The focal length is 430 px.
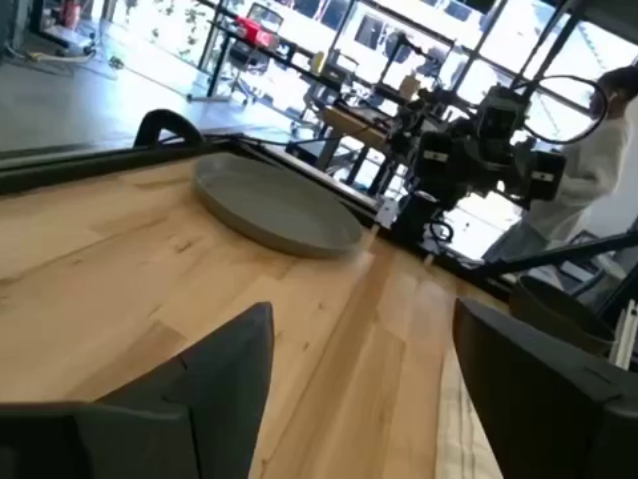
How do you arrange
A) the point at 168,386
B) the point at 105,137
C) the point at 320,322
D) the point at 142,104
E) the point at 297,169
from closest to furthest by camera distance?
the point at 168,386
the point at 320,322
the point at 297,169
the point at 105,137
the point at 142,104

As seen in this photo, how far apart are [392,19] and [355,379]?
396.7 cm

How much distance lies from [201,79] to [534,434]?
491.1cm

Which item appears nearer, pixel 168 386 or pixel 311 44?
pixel 168 386

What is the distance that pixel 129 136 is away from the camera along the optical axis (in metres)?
3.017

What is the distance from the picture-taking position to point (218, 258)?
46.2cm

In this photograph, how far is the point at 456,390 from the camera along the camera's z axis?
1.355 ft

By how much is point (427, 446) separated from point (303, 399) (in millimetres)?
111

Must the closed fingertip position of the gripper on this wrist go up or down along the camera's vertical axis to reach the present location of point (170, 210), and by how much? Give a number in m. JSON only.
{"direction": "up", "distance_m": 0.054}

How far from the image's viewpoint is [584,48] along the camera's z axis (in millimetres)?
2897

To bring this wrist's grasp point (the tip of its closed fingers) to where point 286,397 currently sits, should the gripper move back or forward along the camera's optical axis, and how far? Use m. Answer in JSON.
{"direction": "forward", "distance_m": 0.223}

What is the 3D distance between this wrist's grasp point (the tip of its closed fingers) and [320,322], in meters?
0.339

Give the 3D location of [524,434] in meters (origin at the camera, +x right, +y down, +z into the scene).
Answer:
(0.036, 0.034, 0.074)

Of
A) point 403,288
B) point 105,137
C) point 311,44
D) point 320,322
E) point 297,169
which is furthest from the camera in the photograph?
point 311,44

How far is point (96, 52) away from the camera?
4.059 m

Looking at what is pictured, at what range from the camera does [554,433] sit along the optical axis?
66mm

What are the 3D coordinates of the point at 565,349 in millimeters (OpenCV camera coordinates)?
(44, 19, 75)

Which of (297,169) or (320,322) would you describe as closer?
(320,322)

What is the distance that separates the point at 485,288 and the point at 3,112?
2.902 meters

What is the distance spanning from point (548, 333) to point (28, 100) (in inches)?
129.44

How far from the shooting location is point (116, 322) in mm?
323

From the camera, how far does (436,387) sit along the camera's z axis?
1.407 ft

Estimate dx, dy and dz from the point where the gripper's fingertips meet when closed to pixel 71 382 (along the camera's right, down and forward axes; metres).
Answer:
(-0.164, 0.068, 0.155)

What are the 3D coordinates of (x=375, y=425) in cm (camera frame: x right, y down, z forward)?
(4.6, 15.1, 34.7)

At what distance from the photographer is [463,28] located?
355.9 cm

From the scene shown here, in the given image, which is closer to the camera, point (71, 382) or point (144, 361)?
point (71, 382)

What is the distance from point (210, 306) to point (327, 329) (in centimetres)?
12.2
